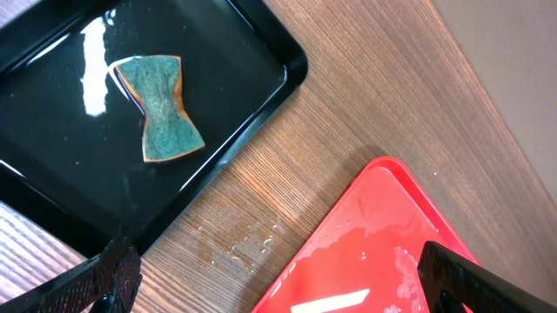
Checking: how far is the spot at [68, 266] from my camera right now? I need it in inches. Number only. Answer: 9.8
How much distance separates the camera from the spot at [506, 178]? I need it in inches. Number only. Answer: 19.4
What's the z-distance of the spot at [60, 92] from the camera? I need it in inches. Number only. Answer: 9.5
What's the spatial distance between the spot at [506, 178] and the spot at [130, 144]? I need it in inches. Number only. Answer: 23.2
